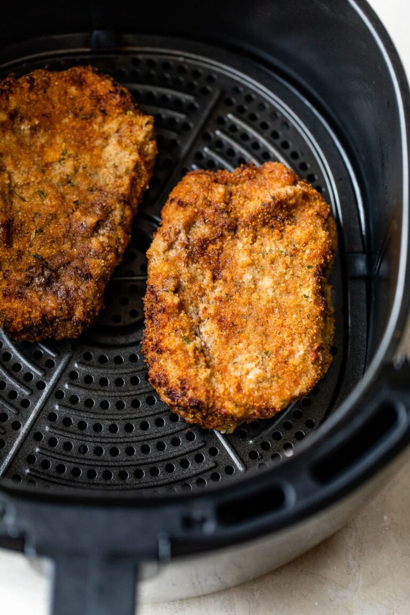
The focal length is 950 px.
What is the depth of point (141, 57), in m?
0.478
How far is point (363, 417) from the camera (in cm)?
34.3
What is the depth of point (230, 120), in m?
0.472
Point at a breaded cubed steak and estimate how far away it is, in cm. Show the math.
Position in the image: (239, 295)
Opposite edges: (219, 428), (258, 168)
Size in pixels = √((258 − 219)² + (428 − 168)²) = 263 px
True size ≈ 11.5 cm
Distance = focal length × true size ÷ size in pixels = 950 × 11.5 ÷ 263 = 41.5 cm
